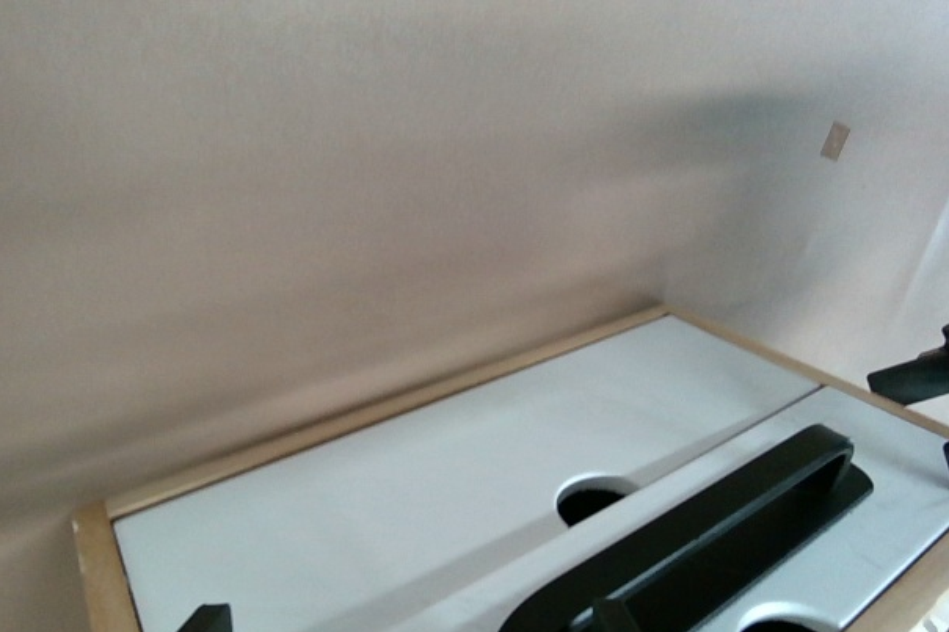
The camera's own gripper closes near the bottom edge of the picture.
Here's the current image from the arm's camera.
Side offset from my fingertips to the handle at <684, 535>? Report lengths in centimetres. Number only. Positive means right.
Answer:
8.2
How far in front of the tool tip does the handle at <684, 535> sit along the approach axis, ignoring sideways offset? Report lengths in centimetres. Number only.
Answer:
2.6
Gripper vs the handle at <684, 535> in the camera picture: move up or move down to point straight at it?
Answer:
up
